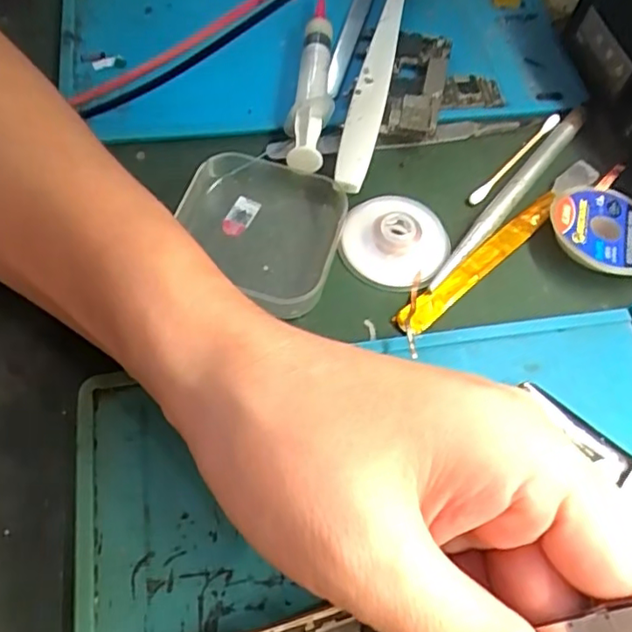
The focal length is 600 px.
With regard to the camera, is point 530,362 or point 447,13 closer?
point 530,362

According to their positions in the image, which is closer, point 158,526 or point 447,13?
point 158,526

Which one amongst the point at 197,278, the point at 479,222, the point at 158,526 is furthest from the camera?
the point at 479,222

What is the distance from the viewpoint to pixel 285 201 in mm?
252

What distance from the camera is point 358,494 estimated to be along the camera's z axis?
12.6 centimetres

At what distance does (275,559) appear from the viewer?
0.131 m

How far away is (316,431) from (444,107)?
19.7cm

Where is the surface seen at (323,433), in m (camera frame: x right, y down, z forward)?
(0.002, 0.026, 0.132)

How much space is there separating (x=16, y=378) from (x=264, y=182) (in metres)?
0.123

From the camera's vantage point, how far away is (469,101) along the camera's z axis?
280mm

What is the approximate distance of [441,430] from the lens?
13.0cm

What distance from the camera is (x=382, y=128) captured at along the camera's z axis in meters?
0.260

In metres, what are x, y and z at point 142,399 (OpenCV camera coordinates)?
(-0.059, 0.028, 0.205)

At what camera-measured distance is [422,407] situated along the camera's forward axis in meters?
0.134

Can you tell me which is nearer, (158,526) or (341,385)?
(341,385)

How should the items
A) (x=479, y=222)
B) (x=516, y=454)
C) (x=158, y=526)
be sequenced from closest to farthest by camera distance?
(x=516, y=454) → (x=158, y=526) → (x=479, y=222)

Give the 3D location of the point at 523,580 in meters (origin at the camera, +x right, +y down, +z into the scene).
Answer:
(0.049, 0.063, 0.144)

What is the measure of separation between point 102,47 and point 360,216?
14.4cm

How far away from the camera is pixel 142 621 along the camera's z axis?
0.173m

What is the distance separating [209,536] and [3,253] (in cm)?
10.8

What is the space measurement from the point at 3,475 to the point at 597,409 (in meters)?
0.203

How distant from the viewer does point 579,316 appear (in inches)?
9.17

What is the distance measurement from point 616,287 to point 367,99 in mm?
127
